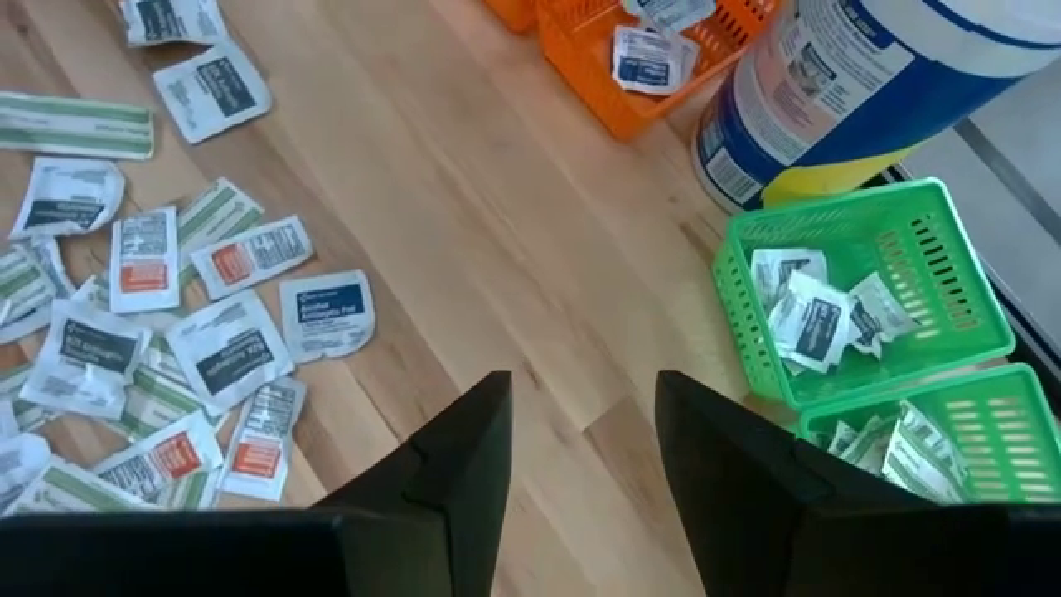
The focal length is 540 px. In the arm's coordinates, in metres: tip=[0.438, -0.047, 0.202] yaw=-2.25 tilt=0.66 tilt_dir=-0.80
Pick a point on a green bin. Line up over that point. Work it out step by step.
Green bin: at (937, 266)
Spot straight below the gripper: (523, 437)
Gap right in the image ~ 0.261 m
Gap up in the image ~ 0.104 m
Image right, in the arm's axes = (cos(yaw), sin(yaw)) = (cos(-2.25), sin(-2.25)) = (-0.628, -0.778)
Image up, in the arm's axes = (-sin(yaw), cos(yaw)) = (0.778, -0.628)
Move = gap right * image right + gap up * image up = 0.261 * (-0.628, -0.778) + 0.104 * (0.778, -0.628) = (-0.083, -0.268) m
New position = tip + move = (0.438, -0.047) + (-0.083, -0.268) = (0.355, -0.315) m
Length of the move = sqrt((-0.083)**2 + (-0.268)**2) = 0.281 m
Lined up before the move (within 0.02 m)? 0.281 >= 0.02, so no
